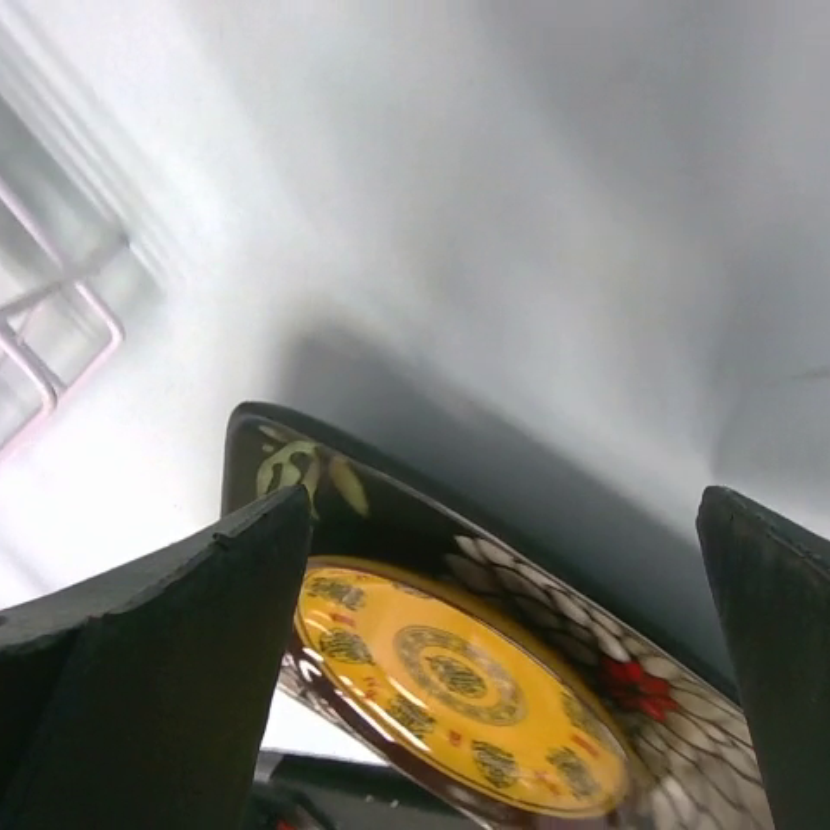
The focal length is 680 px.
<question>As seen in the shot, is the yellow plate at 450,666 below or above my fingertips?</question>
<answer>below</answer>
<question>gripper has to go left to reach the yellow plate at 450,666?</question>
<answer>yes</answer>
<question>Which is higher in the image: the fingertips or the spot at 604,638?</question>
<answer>the fingertips</answer>
